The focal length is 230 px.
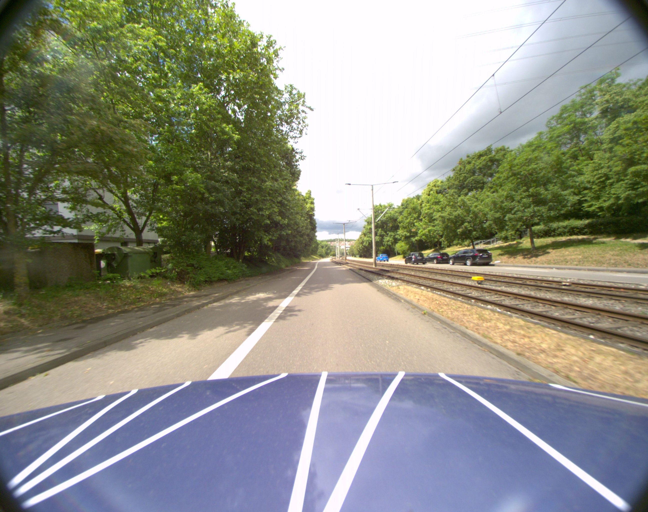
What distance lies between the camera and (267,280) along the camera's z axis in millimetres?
15645

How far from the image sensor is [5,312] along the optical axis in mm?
4985

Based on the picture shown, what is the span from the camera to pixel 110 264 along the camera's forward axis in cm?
862

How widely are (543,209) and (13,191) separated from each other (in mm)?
28975

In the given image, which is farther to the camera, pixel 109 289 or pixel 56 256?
pixel 109 289

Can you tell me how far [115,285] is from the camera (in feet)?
24.9

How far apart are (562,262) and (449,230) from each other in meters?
12.6

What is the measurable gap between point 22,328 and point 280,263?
26.4 m

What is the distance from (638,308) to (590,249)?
16.2 m

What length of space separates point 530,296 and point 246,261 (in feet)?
64.0

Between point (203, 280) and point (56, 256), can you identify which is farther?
point (203, 280)

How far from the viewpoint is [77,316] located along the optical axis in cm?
582

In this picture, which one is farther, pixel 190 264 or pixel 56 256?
pixel 190 264

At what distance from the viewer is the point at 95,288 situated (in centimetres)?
722

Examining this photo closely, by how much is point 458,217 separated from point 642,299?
2414cm

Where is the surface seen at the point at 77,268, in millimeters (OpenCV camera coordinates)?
(-7674, 305, 7045)

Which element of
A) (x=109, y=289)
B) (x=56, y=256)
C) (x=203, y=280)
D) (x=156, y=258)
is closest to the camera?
(x=56, y=256)

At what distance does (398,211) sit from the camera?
57.8 meters

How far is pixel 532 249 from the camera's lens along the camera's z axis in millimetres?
21687

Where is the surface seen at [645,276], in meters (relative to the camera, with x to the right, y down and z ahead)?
(15.29, 0.87, 10.86)

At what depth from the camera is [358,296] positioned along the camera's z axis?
8959mm

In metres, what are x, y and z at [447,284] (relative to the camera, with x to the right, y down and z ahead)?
(5.92, 1.24, 11.00)

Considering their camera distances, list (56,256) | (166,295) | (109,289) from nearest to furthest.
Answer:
(56,256), (109,289), (166,295)
